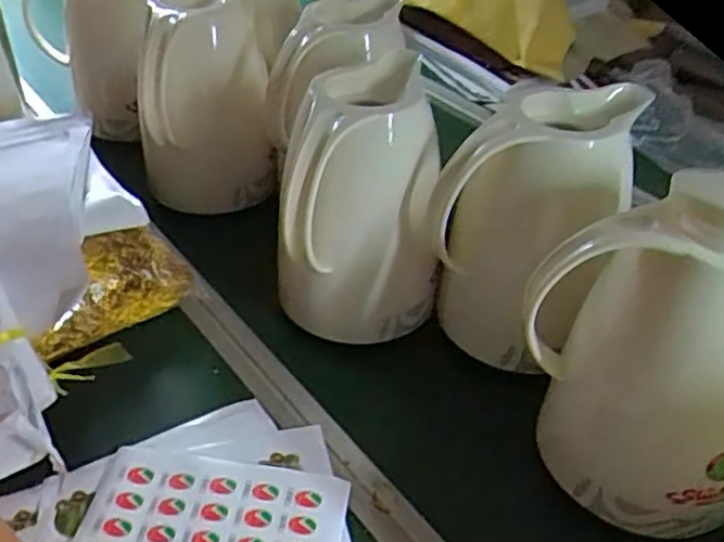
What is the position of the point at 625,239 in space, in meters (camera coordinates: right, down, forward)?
(0.169, -0.020, 0.455)

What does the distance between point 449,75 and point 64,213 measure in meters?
0.72

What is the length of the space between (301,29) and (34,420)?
0.44m

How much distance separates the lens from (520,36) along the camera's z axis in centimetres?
114.2

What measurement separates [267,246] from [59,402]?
312 millimetres

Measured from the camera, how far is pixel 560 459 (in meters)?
0.55

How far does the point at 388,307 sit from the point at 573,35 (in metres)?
0.71

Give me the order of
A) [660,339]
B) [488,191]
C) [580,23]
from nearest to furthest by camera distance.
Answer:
1. [660,339]
2. [488,191]
3. [580,23]

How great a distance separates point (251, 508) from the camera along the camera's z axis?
0.53m

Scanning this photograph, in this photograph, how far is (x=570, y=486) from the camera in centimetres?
54.8

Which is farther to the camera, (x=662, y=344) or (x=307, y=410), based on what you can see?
(x=307, y=410)

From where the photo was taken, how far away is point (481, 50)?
1.16m

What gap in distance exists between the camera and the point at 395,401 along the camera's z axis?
0.76 meters

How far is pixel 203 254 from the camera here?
830mm

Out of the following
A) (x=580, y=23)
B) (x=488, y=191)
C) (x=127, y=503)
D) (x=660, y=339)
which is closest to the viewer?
(x=660, y=339)

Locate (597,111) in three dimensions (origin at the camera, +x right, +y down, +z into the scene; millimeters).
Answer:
(208, -141, 628)

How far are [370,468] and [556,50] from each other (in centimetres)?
84.9

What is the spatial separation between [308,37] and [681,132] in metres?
0.61

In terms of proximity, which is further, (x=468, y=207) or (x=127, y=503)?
(x=468, y=207)

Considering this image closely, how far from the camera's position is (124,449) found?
22.44 inches

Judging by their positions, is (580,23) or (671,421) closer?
(671,421)

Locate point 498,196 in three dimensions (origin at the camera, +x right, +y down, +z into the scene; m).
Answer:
(0.113, -0.061, 0.588)

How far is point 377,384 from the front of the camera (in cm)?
76.4
